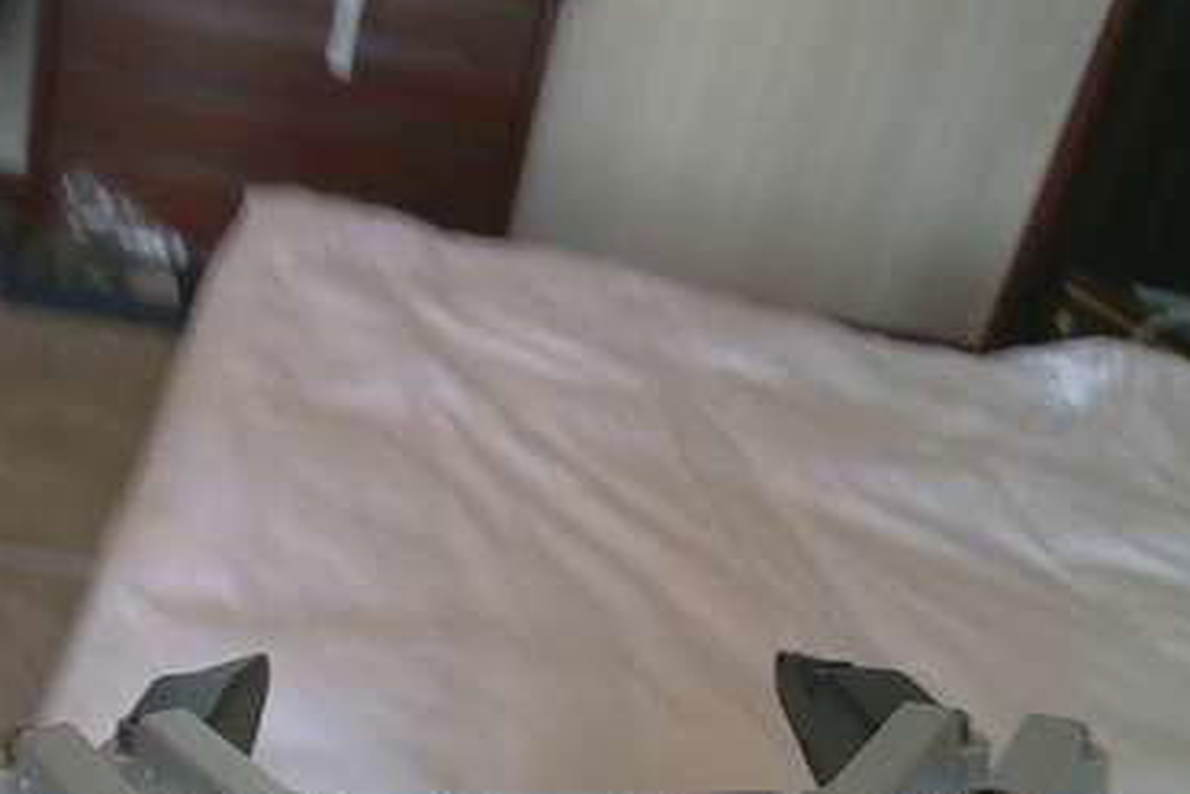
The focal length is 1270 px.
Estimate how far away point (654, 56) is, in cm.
346.0
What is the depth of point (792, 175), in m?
3.616
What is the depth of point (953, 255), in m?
3.739
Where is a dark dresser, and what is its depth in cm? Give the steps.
Location: (191, 91)
Endpoints: (41, 44), (521, 150)
Apparent span = √((521 - 41)² + (150 - 44)²) = 492 px
Physical span ≈ 113.7 cm
Distance = focal length × physical span / apparent span = 1270 × 113.7 / 492 = 293.5 cm
